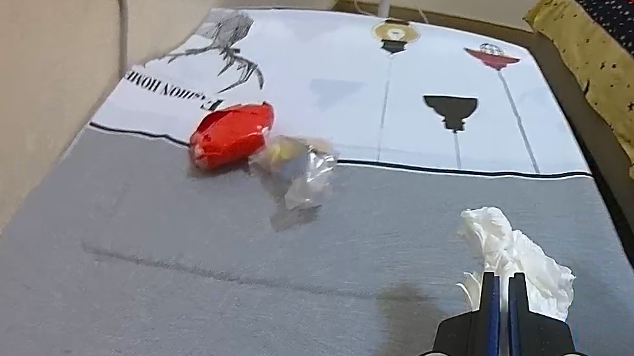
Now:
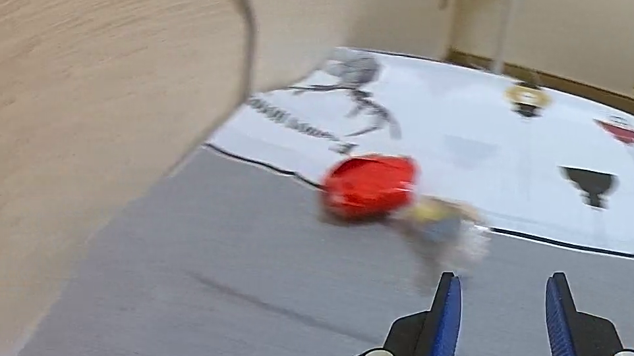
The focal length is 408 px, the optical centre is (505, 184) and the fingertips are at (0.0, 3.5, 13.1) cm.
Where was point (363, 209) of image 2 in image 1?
[222, 158]
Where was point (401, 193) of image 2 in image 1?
[254, 137]
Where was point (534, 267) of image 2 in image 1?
[389, 194]
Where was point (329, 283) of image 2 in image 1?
[194, 232]
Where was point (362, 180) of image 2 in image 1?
[220, 131]
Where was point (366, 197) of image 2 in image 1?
[223, 145]
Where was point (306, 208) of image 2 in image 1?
[176, 166]
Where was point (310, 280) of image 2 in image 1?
[178, 232]
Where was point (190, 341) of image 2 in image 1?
[86, 308]
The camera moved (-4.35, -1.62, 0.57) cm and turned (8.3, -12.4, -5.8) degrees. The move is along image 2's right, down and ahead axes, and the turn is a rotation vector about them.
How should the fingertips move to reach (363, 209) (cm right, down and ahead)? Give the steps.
Match in image 1: (222, 158)
Lens distortion: too large to triangulate
Estimated depth ~ 26.5 cm
Right of the camera ~ -9.6 cm
Down from the camera ~ 1.7 cm
Offset = (right, down, depth) - fingertips = (-9.6, 1.7, 26.5) - (0.0, 3.5, 13.1) = (-9.6, -1.8, 13.4) cm
Would the fingertips close on that exact spot? no
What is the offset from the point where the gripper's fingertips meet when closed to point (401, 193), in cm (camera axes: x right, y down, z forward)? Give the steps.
Match in image 1: (254, 137)
Lens distortion: too large to triangulate
Estimated depth ~ 27.6 cm
Right of the camera ~ -7.2 cm
Down from the camera ~ 0.6 cm
Offset = (right, down, depth) - fingertips = (-7.2, 0.6, 27.6) - (0.0, 3.5, 13.1) = (-7.2, -2.9, 14.5) cm
Would the fingertips close on that exact spot? no
